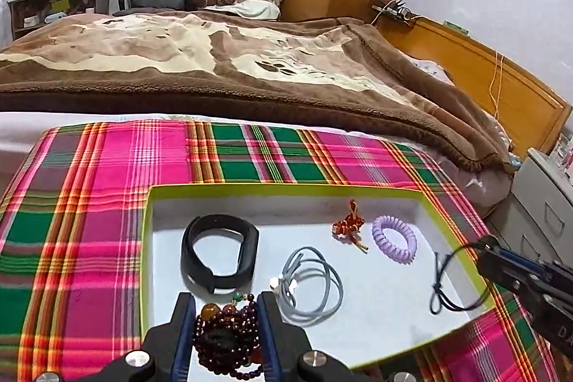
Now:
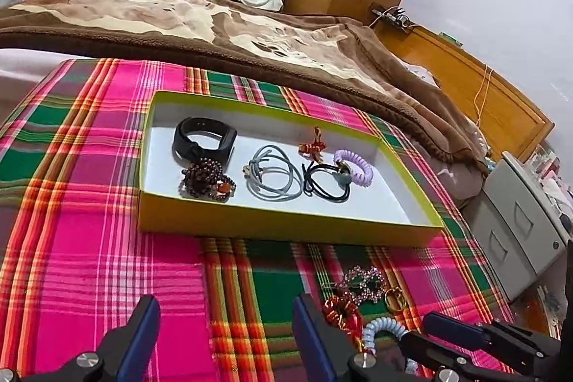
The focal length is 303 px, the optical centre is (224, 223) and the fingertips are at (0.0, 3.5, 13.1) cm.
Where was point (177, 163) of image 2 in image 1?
[188, 288]
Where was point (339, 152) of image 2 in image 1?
[377, 221]
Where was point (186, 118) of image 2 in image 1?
[194, 219]
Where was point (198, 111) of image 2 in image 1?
[208, 206]
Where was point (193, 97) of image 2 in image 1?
[202, 186]
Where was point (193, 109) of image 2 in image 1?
[203, 203]
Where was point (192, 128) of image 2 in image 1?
[203, 227]
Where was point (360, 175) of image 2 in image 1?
[404, 252]
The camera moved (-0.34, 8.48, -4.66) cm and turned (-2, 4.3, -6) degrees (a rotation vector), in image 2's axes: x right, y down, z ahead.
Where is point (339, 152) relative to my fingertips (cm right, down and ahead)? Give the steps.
Match in image 1: (377, 221)
Lens distortion: too large to triangulate
Depth ≈ 32.2 cm
Right of the camera ≈ 13.2 cm
Down from the camera ≈ -8.1 cm
Offset = (right, down, depth) − fingertips = (13.2, -8.1, 32.2) − (0.0, 3.5, 13.1) = (13.2, -11.6, 19.1) cm
If I closed now, would that point be between the fingertips? no
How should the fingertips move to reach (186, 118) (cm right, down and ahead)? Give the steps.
Match in image 1: (194, 219)
Lens distortion: small
Without the rotation = (194, 219) rotated by (2, -4.3, 6) degrees = (172, 204)
Disparity in y = 204 − 118 = 86 px
Pixels from centre = 204 − 223 = -19 px
Depth = (focal length × move down − pixels from centre × move ahead) / disparity = (303 × 8.48 − (-19) × (-4.66)) / 86 = (2569.44 − 88.54) / 86 = 2480.9 / 86 = 28.8 cm
Right of the camera ≈ -3.8 cm
Down from the camera ≈ -10.5 cm
Offset = (right, down, depth) − fingertips = (-3.8, -10.5, 28.8) − (0.0, 3.5, 13.1) = (-3.8, -14.0, 15.7) cm
If I closed now, would that point be between the fingertips? no
